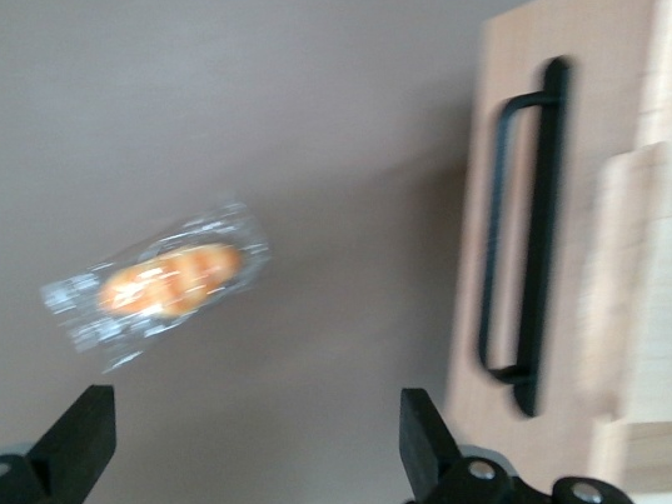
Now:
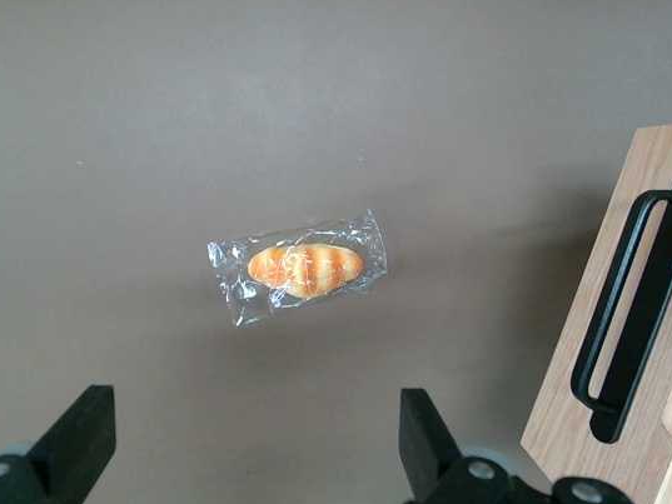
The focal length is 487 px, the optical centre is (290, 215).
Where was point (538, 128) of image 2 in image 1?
[394, 45]
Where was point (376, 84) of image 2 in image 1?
[191, 41]
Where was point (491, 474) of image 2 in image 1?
on the gripper
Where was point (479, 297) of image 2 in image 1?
[381, 251]
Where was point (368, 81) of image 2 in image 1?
[181, 40]
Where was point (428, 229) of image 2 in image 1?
[303, 194]
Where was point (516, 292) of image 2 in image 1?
[418, 234]
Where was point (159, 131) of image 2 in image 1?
out of view
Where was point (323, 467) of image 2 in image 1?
[264, 484]
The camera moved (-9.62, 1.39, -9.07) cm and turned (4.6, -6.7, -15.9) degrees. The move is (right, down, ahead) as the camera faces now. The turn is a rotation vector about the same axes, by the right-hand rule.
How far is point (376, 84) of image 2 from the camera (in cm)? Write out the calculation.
Match in image 1: (191, 41)
Lens distortion: small
Without the rotation = (191, 41) rotated by (-4.6, 6.7, 15.9) degrees = (294, 73)
Disparity in x = 294 - 376 = -82 px
Pixels from centre = 294 - 290 = 4 px
Depth = (focal length * move right - pixels from centre * move ahead) / disparity = (487 * (-9.62) - 4 * (-9.07)) / (-82) = (-4684.94 - (-36.28)) / (-82) = -4648.66 / (-82) = 56.7 cm
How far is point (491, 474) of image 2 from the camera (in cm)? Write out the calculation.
Match in image 1: it moves with the camera, so can't triangulate
Estimated depth ~ 9.8 cm
